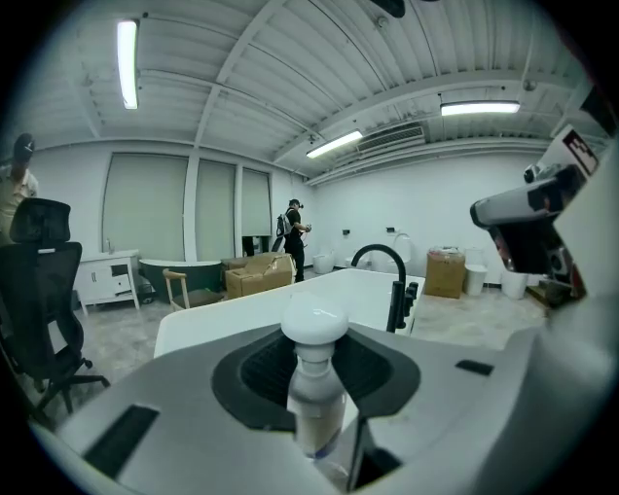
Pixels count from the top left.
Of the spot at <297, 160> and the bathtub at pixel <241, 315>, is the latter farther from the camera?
no
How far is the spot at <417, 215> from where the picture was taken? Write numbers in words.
two hundred fifty-four centimetres
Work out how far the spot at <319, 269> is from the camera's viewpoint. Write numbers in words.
three hundred fifty-two centimetres
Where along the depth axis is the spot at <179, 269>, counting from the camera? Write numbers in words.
one hundred sixty-one centimetres
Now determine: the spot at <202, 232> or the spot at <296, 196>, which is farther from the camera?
the spot at <296, 196>
